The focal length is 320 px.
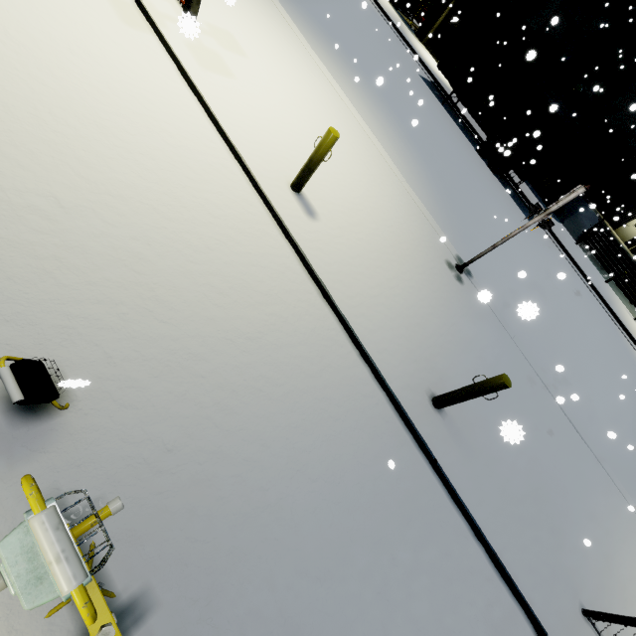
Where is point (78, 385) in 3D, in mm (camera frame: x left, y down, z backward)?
(954, 267, -1265)

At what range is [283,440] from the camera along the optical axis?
346cm

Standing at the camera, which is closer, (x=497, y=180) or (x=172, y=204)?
(x=172, y=204)

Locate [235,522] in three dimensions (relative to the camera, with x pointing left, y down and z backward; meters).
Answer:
(0.74, 1.83, -2.85)

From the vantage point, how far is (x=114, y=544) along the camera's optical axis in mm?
2352

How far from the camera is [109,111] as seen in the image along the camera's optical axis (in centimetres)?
419

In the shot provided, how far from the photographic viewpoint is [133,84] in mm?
4695

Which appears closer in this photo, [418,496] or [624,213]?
[418,496]

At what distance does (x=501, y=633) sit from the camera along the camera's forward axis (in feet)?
12.9

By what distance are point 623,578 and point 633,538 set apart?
152 centimetres

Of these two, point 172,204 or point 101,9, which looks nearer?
point 172,204

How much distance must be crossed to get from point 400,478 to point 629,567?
5993mm

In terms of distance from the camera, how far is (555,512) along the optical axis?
556cm

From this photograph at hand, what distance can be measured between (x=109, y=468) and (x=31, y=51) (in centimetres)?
507

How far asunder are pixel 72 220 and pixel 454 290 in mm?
7050

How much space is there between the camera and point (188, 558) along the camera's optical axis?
255 cm

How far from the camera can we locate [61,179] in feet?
11.1

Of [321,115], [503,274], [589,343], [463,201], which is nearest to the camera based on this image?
[321,115]

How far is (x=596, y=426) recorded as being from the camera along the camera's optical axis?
933 cm

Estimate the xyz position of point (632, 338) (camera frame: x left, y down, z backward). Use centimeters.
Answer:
(-1819, 118, -1839)

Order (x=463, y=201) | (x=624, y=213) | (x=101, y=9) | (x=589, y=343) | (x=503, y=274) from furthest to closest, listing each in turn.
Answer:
(x=624, y=213) > (x=589, y=343) > (x=463, y=201) > (x=503, y=274) > (x=101, y=9)

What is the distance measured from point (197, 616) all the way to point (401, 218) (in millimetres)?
7528

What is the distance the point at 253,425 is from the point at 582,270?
22958mm
